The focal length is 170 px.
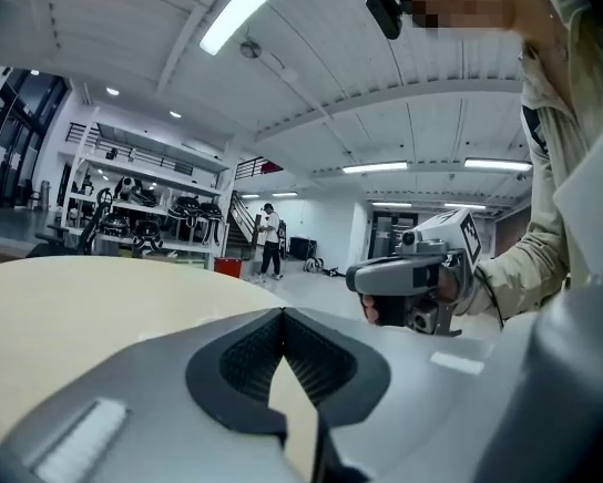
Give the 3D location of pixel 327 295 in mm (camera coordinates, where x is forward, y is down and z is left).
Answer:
(3355, 1098, -537)

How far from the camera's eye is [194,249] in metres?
1.984

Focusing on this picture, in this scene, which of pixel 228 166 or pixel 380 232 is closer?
pixel 228 166

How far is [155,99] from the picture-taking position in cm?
141.5

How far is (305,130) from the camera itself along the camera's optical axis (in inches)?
104.65

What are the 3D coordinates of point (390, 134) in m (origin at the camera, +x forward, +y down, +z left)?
(2.376, -1.779, -1.556)

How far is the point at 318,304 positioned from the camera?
2820 millimetres

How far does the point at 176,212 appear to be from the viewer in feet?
5.316

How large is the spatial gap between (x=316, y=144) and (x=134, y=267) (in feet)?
11.542

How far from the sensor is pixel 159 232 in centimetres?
157.1

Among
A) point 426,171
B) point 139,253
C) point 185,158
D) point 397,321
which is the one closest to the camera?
point 397,321

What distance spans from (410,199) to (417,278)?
20.460ft

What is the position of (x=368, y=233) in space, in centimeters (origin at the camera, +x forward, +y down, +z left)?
(663.8, -31.7, -273.4)

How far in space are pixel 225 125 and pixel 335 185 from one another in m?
3.910

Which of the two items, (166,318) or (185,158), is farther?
(185,158)

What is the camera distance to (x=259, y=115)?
91.92 inches

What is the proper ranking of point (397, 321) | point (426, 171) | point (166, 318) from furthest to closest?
point (426, 171) > point (166, 318) > point (397, 321)

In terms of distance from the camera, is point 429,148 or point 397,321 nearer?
point 397,321

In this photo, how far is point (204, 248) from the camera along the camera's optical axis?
6.872ft

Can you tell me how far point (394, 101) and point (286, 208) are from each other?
204.75 inches

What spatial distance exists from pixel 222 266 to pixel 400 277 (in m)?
2.308

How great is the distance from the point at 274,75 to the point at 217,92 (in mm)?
962

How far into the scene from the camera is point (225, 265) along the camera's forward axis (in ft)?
6.995
